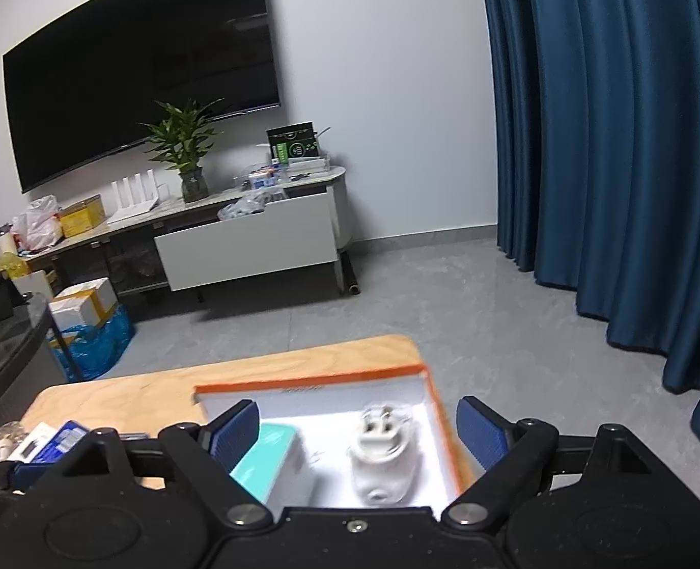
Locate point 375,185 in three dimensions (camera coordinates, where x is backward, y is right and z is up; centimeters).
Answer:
(-160.3, 10.8, 42.7)

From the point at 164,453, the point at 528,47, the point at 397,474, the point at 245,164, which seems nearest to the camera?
the point at 164,453

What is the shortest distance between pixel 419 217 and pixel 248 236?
0.822m

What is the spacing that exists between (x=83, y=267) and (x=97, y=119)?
25.90 inches

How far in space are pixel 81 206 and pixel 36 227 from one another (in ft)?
0.752

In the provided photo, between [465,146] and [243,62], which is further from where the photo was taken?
[465,146]

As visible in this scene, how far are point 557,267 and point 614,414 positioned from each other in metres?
0.641

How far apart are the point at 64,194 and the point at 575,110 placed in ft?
6.996

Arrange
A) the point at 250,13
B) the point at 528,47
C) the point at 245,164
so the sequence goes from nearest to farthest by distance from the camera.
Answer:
the point at 528,47
the point at 250,13
the point at 245,164

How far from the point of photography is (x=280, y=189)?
120.1cm

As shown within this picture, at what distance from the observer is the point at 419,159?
155.2 cm

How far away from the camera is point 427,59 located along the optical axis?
4.428ft

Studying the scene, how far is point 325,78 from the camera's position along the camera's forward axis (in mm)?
1381

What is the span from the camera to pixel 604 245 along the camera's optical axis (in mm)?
933

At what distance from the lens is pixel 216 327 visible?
1322 mm

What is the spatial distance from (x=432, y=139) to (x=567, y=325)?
93.7 cm

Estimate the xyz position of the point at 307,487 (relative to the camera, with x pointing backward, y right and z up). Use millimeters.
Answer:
(-247, -32, -146)

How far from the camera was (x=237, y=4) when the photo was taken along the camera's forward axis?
45.94 inches

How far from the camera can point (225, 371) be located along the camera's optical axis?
0.432 m

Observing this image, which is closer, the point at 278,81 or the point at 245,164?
the point at 278,81

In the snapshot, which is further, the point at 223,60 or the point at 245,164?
the point at 245,164

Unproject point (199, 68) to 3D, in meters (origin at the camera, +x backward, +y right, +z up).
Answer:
(-1.264, -0.602, 0.881)

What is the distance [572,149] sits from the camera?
100.9 centimetres
